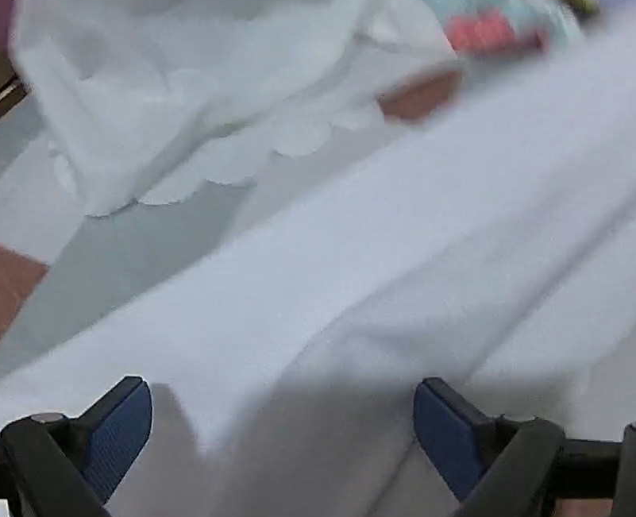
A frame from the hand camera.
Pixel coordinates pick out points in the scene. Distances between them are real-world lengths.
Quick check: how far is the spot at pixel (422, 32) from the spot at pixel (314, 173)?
11.4 cm.
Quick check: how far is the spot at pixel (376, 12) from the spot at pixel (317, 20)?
3.4 cm.
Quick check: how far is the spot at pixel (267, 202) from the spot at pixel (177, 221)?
4.1 cm.
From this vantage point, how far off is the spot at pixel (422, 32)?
31.0 cm.
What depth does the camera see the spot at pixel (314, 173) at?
26.8 cm.
